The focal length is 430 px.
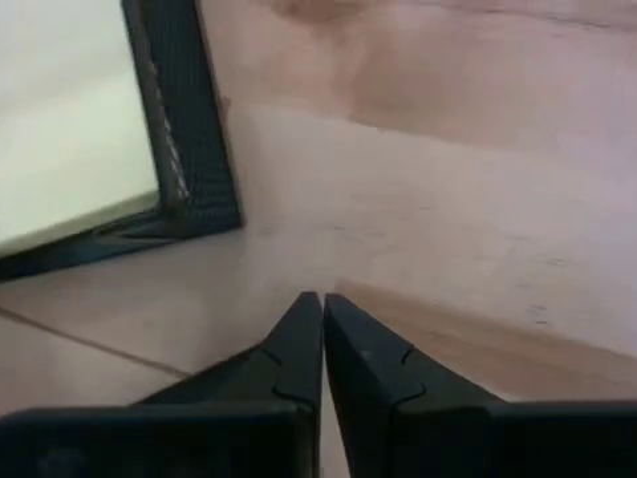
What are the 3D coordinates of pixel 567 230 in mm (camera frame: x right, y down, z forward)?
(66, -2, 118)

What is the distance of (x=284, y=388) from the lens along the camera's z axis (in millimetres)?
61

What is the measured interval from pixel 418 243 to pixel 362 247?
0.02 metres

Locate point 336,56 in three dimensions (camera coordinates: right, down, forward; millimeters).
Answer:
(5, -53, 126)

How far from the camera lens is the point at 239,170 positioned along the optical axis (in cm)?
13.0

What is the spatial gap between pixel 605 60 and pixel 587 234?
0.149ft

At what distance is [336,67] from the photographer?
126 mm

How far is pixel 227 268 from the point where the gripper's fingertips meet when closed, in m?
0.04

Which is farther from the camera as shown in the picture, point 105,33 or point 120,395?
point 120,395

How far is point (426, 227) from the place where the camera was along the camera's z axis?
12.3cm

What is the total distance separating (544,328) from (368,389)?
7.1 centimetres

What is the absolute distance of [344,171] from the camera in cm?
12.6

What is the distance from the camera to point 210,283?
13.1 centimetres

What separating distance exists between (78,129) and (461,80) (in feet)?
0.35

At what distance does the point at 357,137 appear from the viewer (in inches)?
4.93

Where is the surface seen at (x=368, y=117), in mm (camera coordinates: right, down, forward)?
(14, -35, 125)

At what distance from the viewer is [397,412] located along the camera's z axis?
2.35 inches

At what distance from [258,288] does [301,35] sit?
76 millimetres

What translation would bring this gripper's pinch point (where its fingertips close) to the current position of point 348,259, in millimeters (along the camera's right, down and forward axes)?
(5, -13, 16)

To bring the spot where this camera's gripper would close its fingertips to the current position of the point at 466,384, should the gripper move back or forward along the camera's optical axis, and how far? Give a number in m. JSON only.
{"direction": "back", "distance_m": 0.044}

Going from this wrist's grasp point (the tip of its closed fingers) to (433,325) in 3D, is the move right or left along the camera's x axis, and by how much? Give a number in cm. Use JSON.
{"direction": "right", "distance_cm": 2.9}

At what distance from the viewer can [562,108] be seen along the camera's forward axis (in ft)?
0.39

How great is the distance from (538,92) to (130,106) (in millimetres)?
109
